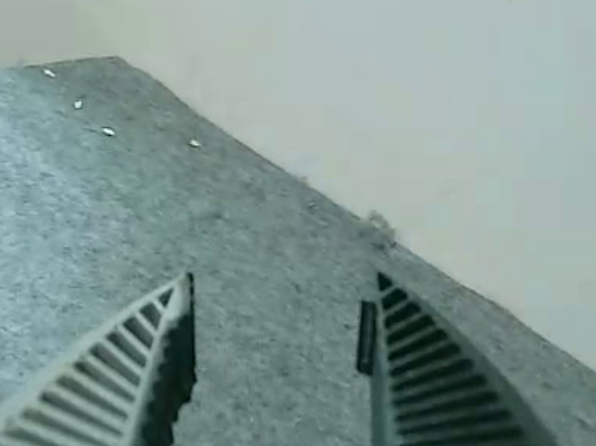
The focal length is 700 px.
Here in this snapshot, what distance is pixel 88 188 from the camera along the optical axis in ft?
1.509

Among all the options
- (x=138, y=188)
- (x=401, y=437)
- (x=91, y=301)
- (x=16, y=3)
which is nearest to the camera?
(x=401, y=437)

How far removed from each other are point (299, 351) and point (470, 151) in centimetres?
23.8

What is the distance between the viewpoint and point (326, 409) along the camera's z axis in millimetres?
380

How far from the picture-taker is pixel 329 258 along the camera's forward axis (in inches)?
19.89

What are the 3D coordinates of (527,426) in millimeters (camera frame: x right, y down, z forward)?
(30, 26, 95)

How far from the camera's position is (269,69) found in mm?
626

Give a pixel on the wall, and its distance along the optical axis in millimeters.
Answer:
(526, 38), 507 millimeters

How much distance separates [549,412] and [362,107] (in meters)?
0.272

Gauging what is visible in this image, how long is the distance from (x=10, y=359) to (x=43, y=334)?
23 mm

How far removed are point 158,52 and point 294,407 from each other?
428 millimetres

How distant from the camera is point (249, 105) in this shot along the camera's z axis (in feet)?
2.127

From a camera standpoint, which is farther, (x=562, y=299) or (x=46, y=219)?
(x=562, y=299)

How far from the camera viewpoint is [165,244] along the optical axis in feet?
1.454

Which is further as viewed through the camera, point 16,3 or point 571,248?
point 16,3

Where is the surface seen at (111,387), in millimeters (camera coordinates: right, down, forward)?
(-25, 22, 97)

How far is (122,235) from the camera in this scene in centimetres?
43.3

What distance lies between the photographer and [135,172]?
0.497 meters
